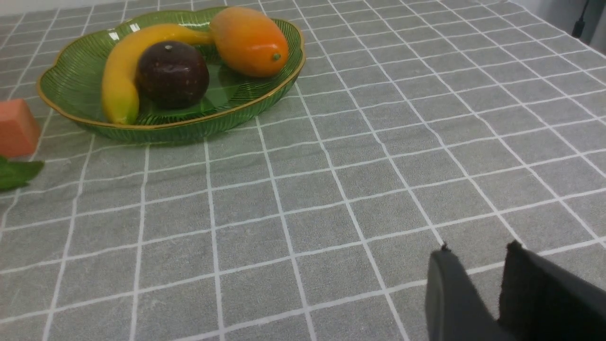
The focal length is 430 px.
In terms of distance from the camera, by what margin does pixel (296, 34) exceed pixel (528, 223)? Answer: Roughly 155 mm.
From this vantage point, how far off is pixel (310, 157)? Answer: Maybe 352 mm.
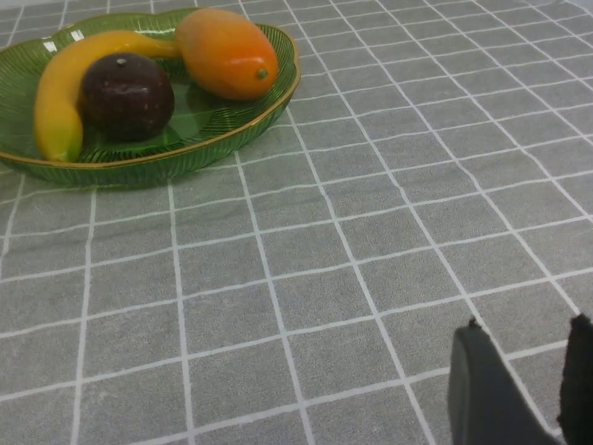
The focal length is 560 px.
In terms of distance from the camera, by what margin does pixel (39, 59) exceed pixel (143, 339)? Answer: Roughly 189 mm.
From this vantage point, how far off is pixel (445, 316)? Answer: Maybe 278 mm.
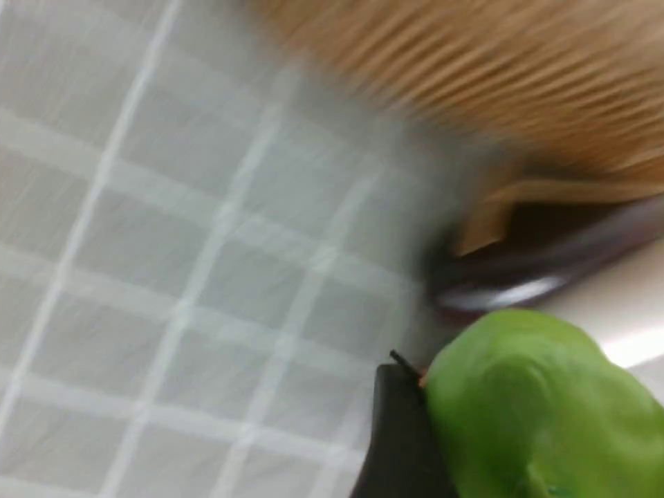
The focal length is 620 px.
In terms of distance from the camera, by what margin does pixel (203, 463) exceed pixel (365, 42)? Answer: Roughly 43 mm.
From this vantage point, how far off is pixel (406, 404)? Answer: Maybe 97 mm.
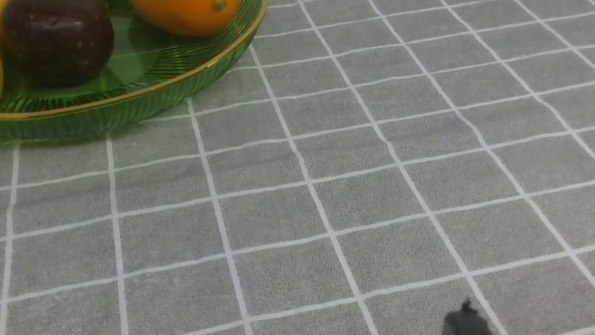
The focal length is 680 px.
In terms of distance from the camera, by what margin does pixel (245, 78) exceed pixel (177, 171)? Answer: Roughly 70 mm.
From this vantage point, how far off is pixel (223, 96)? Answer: Maybe 404 mm.
